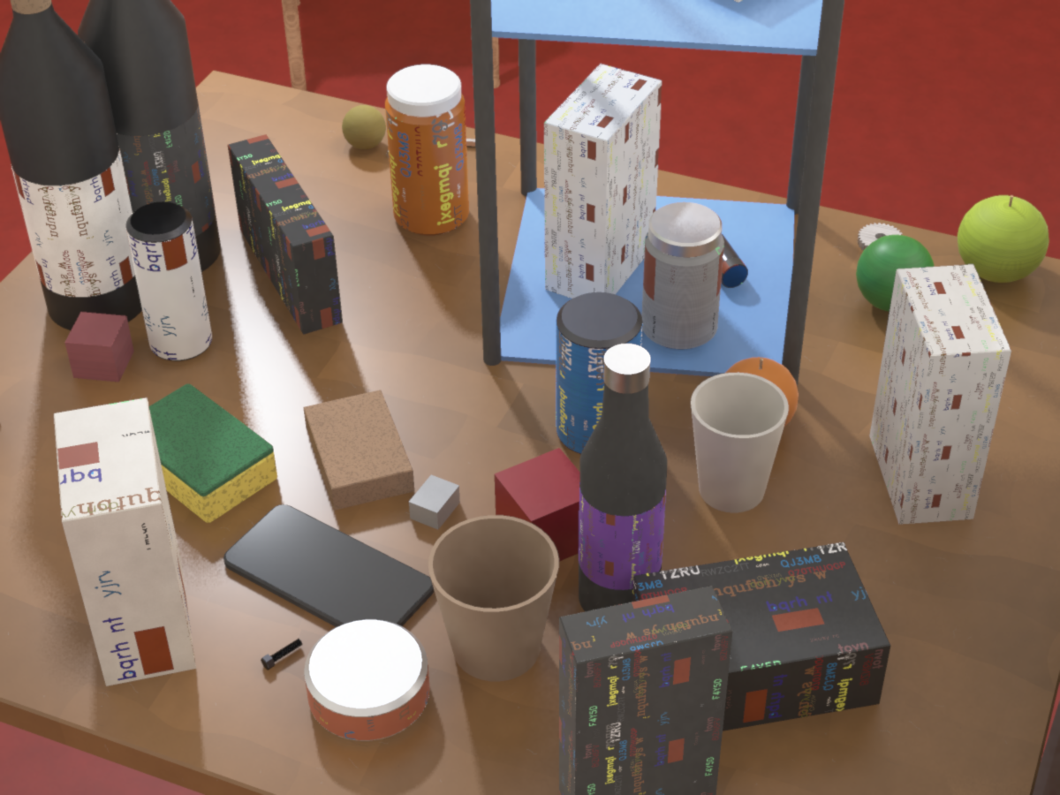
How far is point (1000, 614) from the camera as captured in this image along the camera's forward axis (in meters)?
1.295

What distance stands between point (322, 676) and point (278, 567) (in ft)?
0.445

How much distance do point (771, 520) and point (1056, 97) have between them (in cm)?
237.6

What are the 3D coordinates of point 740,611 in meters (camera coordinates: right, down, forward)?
(0.144, 0.146, 1.215)

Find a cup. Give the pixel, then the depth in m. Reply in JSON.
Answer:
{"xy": [735, 457], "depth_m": 1.322}

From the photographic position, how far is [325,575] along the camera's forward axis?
131.9 centimetres

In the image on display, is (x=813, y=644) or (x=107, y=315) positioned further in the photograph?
(x=107, y=315)

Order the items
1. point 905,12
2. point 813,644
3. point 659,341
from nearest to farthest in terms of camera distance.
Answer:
point 813,644 → point 659,341 → point 905,12

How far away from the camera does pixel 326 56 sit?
3622 millimetres

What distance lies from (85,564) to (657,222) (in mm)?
548

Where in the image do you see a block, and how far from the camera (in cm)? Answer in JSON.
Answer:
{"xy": [434, 502], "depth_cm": 135.9}

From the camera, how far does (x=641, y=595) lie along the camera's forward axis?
122.6cm

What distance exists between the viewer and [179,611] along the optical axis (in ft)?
4.009

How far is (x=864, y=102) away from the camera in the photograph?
11.402ft

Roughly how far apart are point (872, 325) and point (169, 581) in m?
0.663

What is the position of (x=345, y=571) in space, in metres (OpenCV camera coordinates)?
(-0.137, 0.129, 1.322)

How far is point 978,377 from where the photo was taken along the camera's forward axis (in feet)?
4.150

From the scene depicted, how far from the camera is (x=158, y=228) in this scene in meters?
1.429

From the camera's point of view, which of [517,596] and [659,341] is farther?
[659,341]
